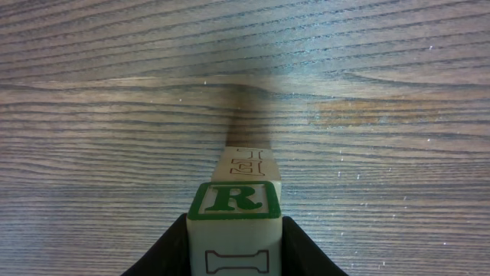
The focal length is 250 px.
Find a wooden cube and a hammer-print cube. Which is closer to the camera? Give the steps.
Wooden cube: at (247, 164), depth ≈ 12.5 cm
Hammer-print cube: at (233, 215), depth ≈ 7.9 cm
Depths: 7.9 < 12.5
Closer to the camera: hammer-print cube
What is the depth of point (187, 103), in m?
0.16
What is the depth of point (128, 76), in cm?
15.6
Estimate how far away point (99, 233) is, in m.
0.18
